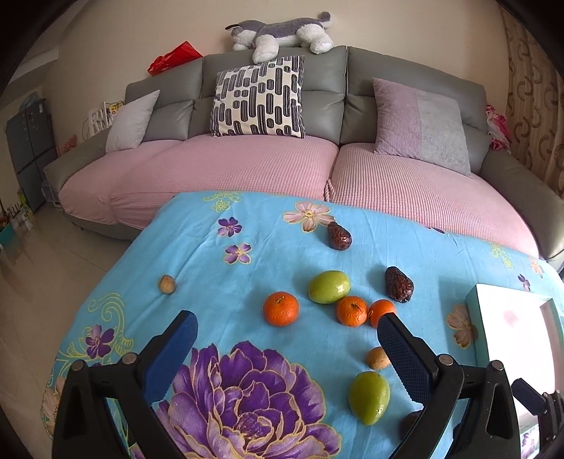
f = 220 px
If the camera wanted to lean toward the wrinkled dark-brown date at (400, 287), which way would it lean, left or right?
right
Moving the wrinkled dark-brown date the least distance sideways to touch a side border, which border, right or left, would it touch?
right
